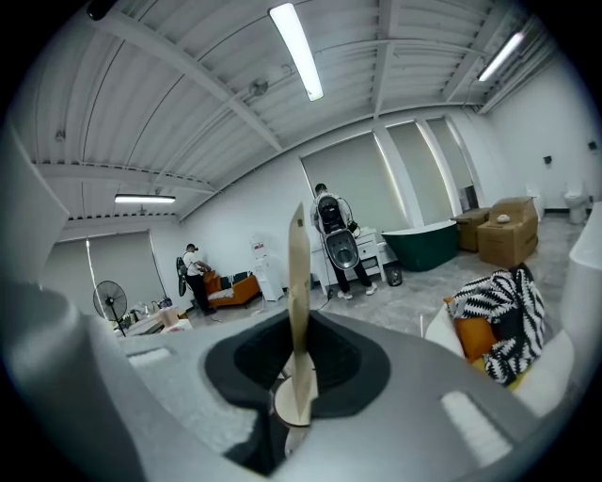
Identify whichever of the surface at (x=275, y=244) and the surface at (x=383, y=200) lies farther from the camera. the surface at (x=275, y=244)
Quick one: depth of the surface at (x=279, y=175)? 286 centimetres
What is the distance between the surface at (x=333, y=132) and the surface at (x=316, y=153), measured point to point? 58 centimetres
From where this photo was taken, how far away is the surface at (x=393, y=262)? 228 centimetres
What distance separates the surface at (x=383, y=200) from the surface at (x=275, y=244)? 236 centimetres
Does the surface at (x=320, y=134) fall at a range of less than 600 centimetres from the camera? Answer yes or no. yes
